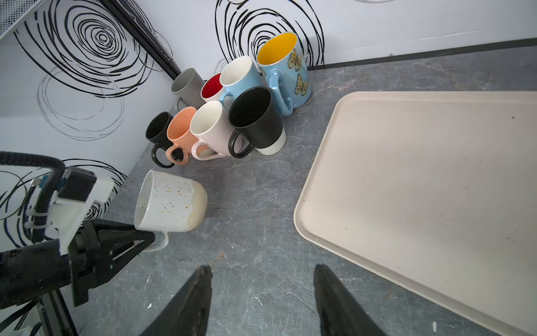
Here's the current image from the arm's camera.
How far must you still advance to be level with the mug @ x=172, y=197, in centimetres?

The gripper's remaining advance to be level with the mug @ x=172, y=197 is 17.6 cm.

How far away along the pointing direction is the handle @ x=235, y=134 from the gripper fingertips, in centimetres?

The along-axis distance from the fingertips to the handle @ x=235, y=134 works out to 25.8 cm.

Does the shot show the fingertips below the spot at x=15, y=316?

No.

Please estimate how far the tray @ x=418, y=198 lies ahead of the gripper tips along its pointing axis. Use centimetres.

Measured along the approach axis, the fingertips are short of the tray by 13.8 cm.

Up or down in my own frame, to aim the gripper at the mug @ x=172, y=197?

In the tool frame, pointing straight at the mug @ x=172, y=197 requires the gripper to move down.

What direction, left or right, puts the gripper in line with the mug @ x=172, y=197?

The lateral correction needed for the mug @ x=172, y=197 is to the left.

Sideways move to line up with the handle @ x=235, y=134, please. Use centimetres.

To line the gripper up with the handle @ x=235, y=134, it needs to move 4.3 cm left.

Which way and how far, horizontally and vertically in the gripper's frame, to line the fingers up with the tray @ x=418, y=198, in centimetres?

Aligning the claw with the tray @ x=418, y=198 in gripper coordinates takes 20.8 cm right and 5.8 cm down.

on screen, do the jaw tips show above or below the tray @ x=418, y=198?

The jaw tips appear below the tray @ x=418, y=198 in the photo.

